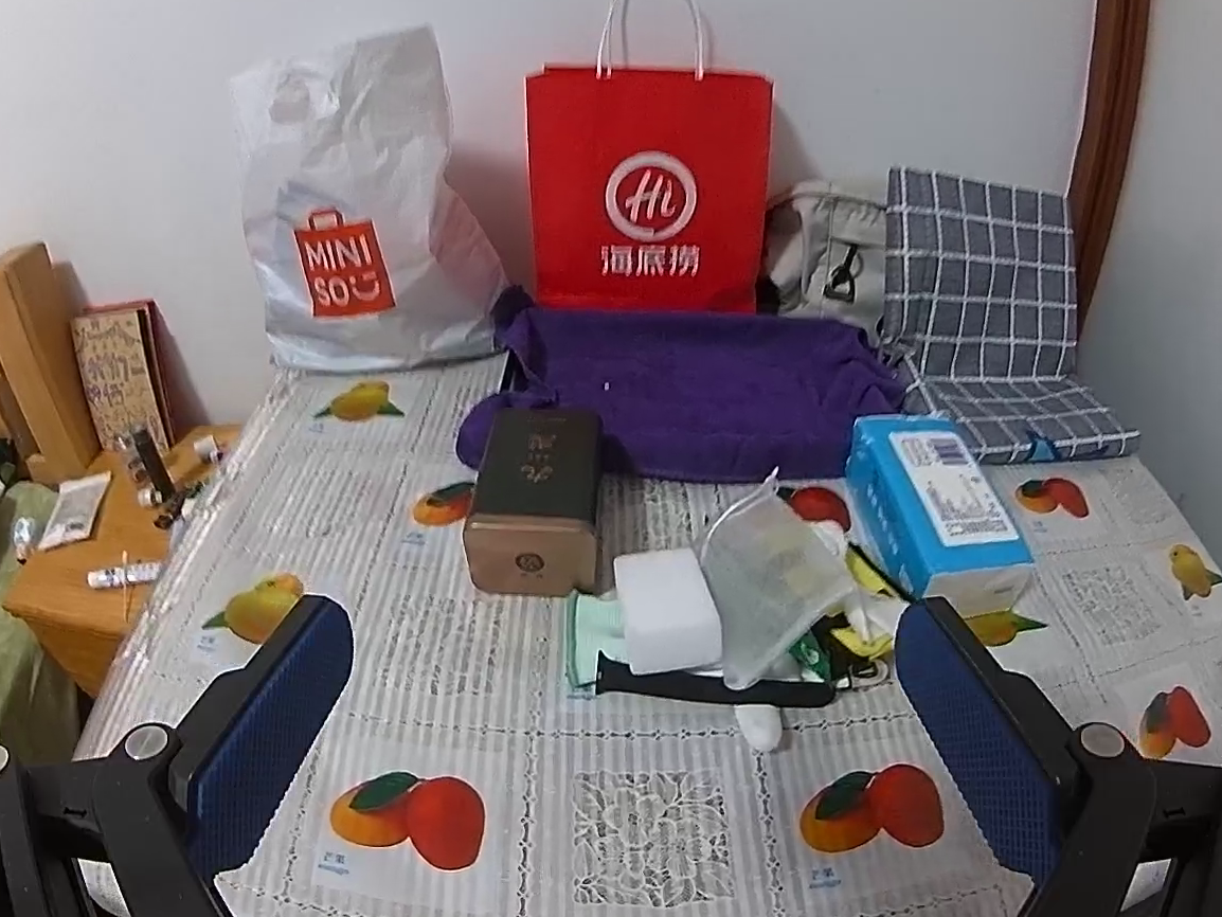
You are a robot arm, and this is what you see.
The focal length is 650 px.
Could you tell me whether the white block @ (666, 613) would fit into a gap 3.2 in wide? Yes
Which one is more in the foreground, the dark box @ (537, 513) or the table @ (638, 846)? It's the table.
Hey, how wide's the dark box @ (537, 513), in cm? Just about 7.8 cm.
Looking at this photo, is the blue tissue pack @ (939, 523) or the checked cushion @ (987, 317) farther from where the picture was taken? The checked cushion is more distant.
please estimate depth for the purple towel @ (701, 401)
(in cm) It's about 58.6 cm away.
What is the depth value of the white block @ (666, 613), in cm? It's roughly 33.8 cm from the lens.
